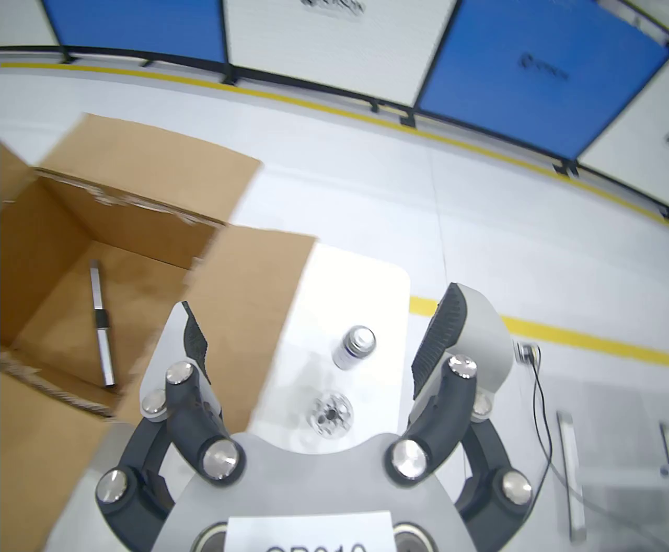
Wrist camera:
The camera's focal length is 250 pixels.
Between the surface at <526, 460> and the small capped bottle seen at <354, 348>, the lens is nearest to the small capped bottle seen at <354, 348>.
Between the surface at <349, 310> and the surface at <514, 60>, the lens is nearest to the surface at <349, 310>.
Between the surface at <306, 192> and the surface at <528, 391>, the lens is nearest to the surface at <528, 391>.
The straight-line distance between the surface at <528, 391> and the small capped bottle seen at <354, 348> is 1.1 meters.
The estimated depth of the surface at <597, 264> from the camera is 1.6 meters.
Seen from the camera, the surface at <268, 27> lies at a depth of 1.6 meters.
